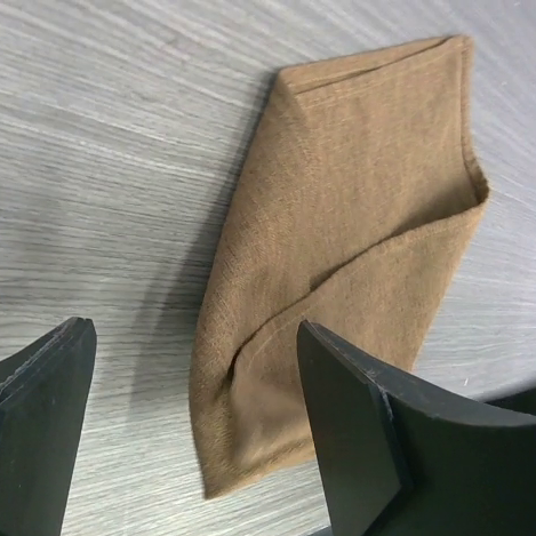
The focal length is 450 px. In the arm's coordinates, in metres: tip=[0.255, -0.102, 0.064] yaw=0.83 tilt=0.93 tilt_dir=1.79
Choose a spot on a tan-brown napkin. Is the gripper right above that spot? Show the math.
Tan-brown napkin: at (358, 205)
Going straight down, the gripper lands at: (119, 303)
Error right in the picture ~ 0.167 m
Error up in the picture ~ 0.041 m
Picture right, in the arm's axes = (cos(yaw), sin(yaw)) = (cos(0.83), sin(0.83)) = (0.675, 0.738)
Picture up, in the arm's axes = (-sin(yaw), cos(yaw)) = (-0.738, 0.675)
Move = error right * picture right + error up * picture up = 0.167 * (0.675, 0.738) + 0.041 * (-0.738, 0.675) = (0.082, 0.151) m
New position = tip + move = (0.255, -0.102) + (0.082, 0.151) = (0.337, 0.049) m
Length of the move = sqrt(0.082**2 + 0.151**2) = 0.172 m
Lined up (within 0.02 m)? 0.172 >= 0.02, so no
